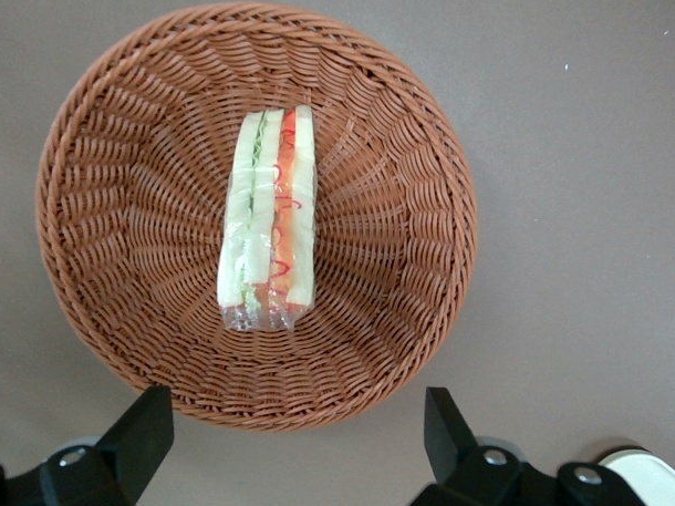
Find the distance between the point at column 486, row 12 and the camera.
~11.6 inches
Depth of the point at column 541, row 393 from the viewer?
~14.5 inches
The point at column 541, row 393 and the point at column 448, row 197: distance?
~8.2 inches
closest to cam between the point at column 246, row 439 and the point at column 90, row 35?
the point at column 90, row 35
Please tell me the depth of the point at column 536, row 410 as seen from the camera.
~14.6 inches
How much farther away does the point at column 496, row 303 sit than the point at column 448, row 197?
~2.7 inches
